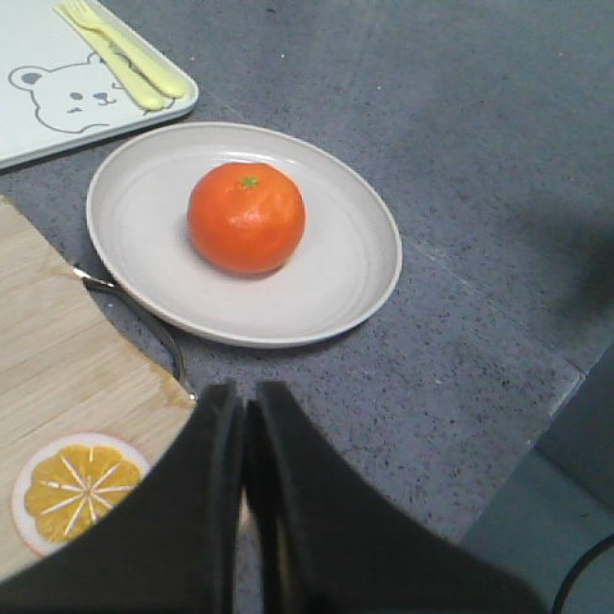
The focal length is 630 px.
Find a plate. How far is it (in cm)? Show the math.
Location: (340, 274)
Edge pixels: (88, 193), (397, 277)
Span in pixels = √((397 − 88)² + (277 − 193)²) = 320 px
Physical span ≈ 19.3 cm
Distance from the camera = focal length × physical span ÷ span in pixels = 630 × 19.3 ÷ 320 = 38.0 cm
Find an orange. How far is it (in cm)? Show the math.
Location: (247, 210)
Edge pixels: (187, 218), (305, 218)
Span in pixels = 305 − 187 = 118 px
Physical span ≈ 7.0 cm
Distance from the camera = focal length × physical span ÷ span in pixels = 630 × 7.0 ÷ 118 = 37.4 cm
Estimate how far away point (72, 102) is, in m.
0.478
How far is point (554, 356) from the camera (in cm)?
39.8
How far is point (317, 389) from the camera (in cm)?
34.7
